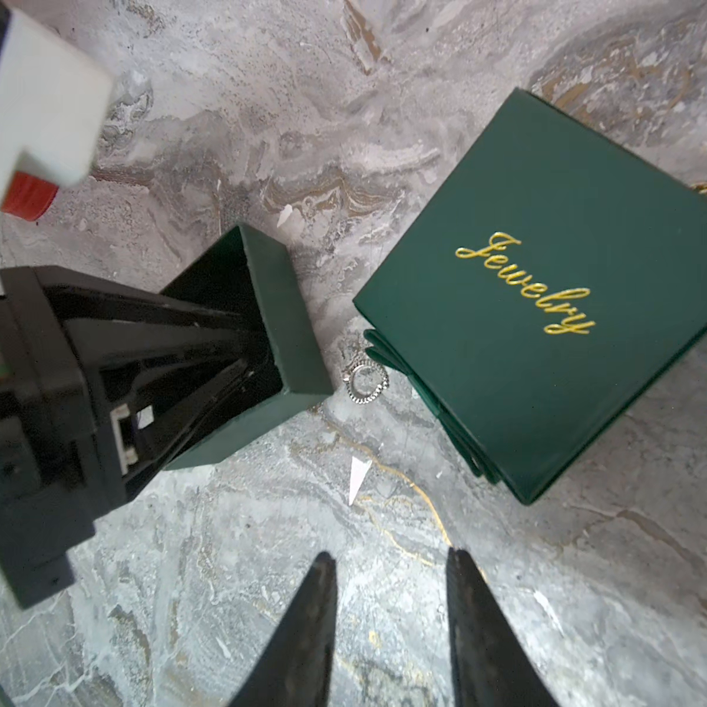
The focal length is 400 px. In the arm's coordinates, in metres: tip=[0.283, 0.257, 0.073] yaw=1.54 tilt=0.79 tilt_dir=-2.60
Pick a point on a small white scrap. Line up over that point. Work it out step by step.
Small white scrap: at (361, 467)
Going straight down, the gripper lands at: (475, 521)
Error right in the image: about -0.050 m
Error up in the image: about 0.016 m
Image right, in the arm's axes = (cos(yaw), sin(yaw)) = (cos(1.54), sin(1.54)) = (0.031, 1.000)
Image up, in the arm's axes = (-sin(yaw), cos(yaw)) = (-1.000, 0.031)
Move = error right * image right + error up * image up = -0.050 * (0.031, 1.000) + 0.016 * (-1.000, 0.031) = (-0.018, -0.050) m
New position = tip + move = (0.283, 0.257) + (-0.018, -0.050) = (0.265, 0.207) m
Length of the move = sqrt((-0.018)^2 + (-0.050)^2) = 0.053 m
Already lined up (within 0.02 m)? 0.053 >= 0.02, so no
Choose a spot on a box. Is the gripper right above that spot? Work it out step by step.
Box: at (565, 266)
Going straight down, the gripper lands at: (475, 521)
Error right in the image: about 0.040 m
Error up in the image: about 0.074 m
Image right, in the arm's axes = (cos(yaw), sin(yaw)) = (cos(1.54), sin(1.54)) = (0.031, 1.000)
Image up, in the arm's axes = (-sin(yaw), cos(yaw)) = (-1.000, 0.031)
Move = error right * image right + error up * image up = 0.040 * (0.031, 1.000) + 0.074 * (-1.000, 0.031) = (-0.073, 0.042) m
New position = tip + move = (0.283, 0.257) + (-0.073, 0.042) = (0.210, 0.299) m
Length of the move = sqrt((-0.073)^2 + 0.042^2) = 0.084 m
Lined up (within 0.02 m)? 0.084 >= 0.02, so no
